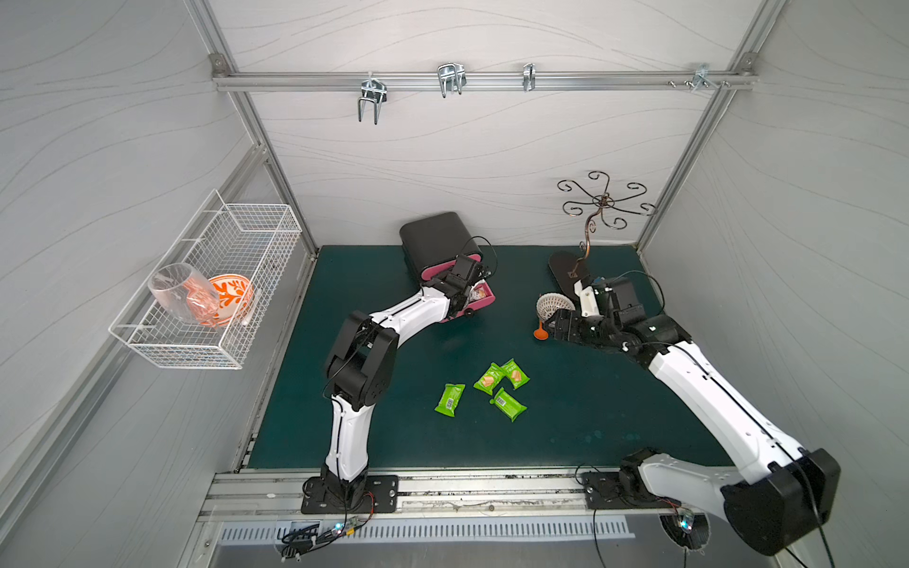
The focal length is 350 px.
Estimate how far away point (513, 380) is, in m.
0.92
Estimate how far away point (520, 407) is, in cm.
86.5
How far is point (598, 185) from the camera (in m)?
0.96
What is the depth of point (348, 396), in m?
0.54
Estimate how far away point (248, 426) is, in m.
0.89
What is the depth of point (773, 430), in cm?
42.7
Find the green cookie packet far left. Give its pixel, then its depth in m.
(452, 394), 0.874 m
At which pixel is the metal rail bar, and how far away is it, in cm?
(669, 81), 80.6 cm
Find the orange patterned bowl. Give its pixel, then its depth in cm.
(236, 294), 68.5 cm
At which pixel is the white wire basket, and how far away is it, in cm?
(225, 267), 75.8 cm
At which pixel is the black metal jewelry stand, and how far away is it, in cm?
(604, 201), 90.5 cm
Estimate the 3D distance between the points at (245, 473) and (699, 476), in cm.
92.4
